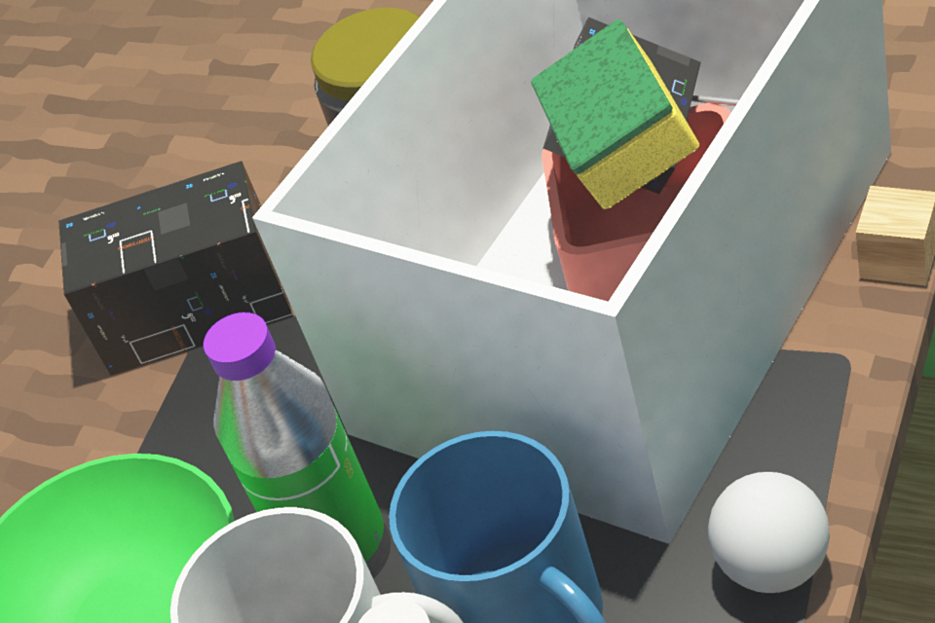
farther-by the box at (168, 267) vs the sponge at (613, 115): 12.9 centimeters.
camera range to the surface at (365, 59): 98.2 centimeters.
the bottle at (288, 435) depth from viewpoint: 77.9 centimeters.
distance the bottle at (288, 435) to the ball at (768, 531): 22.5 centimeters.
